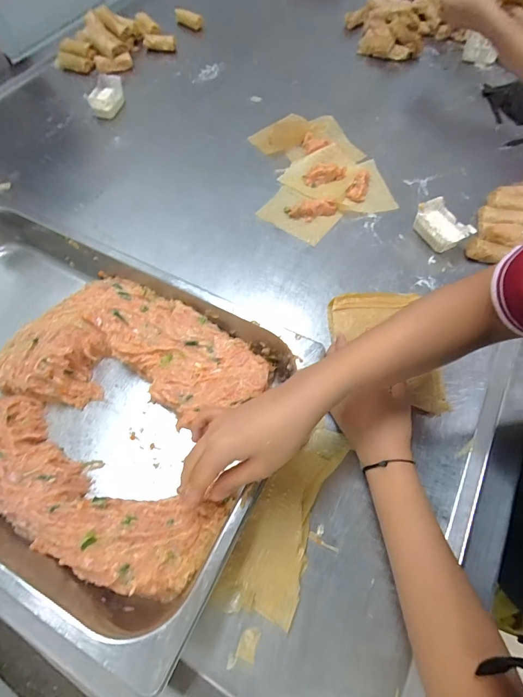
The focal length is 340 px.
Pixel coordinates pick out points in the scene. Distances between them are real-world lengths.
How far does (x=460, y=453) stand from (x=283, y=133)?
58.4 centimetres

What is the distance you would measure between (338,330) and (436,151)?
460 millimetres

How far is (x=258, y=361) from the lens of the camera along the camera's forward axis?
1.294 ft

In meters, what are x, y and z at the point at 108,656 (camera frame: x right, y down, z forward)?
(-0.114, 0.229, 0.253)

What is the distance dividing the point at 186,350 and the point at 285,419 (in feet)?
0.59

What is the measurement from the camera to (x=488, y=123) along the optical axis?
2.126ft

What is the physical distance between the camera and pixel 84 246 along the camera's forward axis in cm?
43.9

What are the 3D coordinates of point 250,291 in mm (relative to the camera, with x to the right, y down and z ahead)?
(-16, -81, 485)

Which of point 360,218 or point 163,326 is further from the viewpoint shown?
point 360,218

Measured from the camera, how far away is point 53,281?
0.48m

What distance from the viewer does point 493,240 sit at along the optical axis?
0.50m

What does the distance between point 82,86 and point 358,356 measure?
78.6 cm

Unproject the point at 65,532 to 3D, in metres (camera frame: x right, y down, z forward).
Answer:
(-0.182, 0.172, 0.317)

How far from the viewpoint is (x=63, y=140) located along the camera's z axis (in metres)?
0.62

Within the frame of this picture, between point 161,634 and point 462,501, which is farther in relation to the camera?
point 462,501

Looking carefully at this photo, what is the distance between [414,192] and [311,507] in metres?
0.53

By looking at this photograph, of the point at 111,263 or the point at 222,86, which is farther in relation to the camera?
the point at 222,86

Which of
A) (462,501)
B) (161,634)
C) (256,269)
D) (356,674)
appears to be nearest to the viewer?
(161,634)

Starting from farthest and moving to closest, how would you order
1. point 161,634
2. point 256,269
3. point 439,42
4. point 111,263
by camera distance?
point 439,42
point 256,269
point 111,263
point 161,634

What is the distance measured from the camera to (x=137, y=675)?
0.838ft

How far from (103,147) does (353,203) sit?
455 mm

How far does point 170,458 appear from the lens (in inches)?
14.99

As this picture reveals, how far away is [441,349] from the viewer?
0.30 metres
